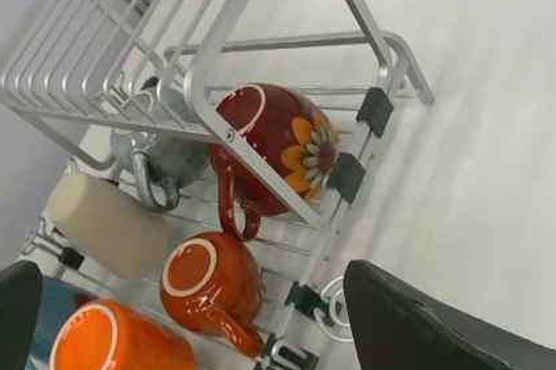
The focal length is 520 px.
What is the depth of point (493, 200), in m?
0.390
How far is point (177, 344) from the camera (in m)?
0.422
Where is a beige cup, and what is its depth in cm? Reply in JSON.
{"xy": [108, 225], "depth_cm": 47.2}
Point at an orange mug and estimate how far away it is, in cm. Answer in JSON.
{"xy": [120, 368], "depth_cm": 36.5}
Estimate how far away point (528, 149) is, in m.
0.393
